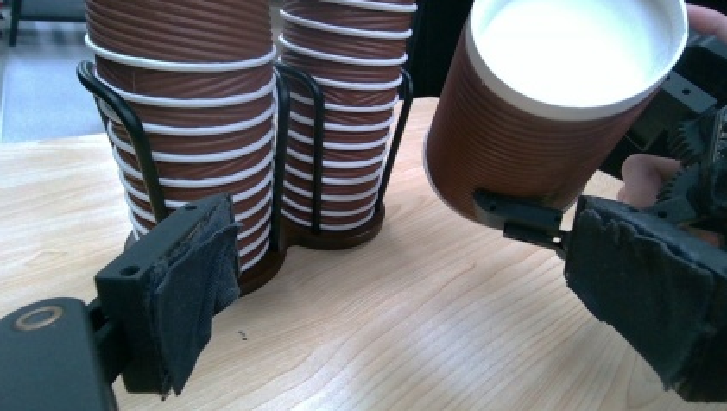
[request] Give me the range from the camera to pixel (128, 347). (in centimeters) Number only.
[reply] 6.5
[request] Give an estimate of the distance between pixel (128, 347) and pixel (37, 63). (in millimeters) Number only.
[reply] 3380
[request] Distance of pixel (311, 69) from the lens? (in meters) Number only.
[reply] 0.233
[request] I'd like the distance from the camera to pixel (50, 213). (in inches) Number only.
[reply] 11.1
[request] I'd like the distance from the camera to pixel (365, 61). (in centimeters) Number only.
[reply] 22.7
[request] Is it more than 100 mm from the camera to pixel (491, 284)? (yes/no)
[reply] yes
